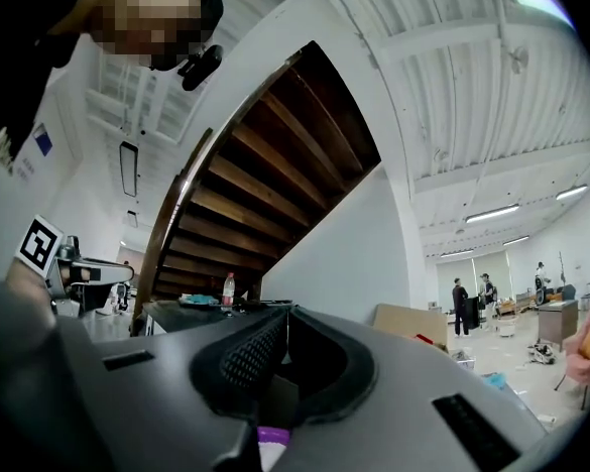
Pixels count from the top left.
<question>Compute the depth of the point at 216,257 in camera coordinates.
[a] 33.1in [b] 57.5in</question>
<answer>[b]</answer>
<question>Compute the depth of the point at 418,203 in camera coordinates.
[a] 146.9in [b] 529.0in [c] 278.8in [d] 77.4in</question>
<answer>[d]</answer>
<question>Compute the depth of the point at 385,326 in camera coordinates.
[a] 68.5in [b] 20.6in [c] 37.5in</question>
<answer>[c]</answer>
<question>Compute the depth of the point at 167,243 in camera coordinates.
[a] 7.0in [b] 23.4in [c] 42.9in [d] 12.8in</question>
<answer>[c]</answer>
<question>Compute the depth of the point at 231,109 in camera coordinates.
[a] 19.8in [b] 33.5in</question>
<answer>[b]</answer>
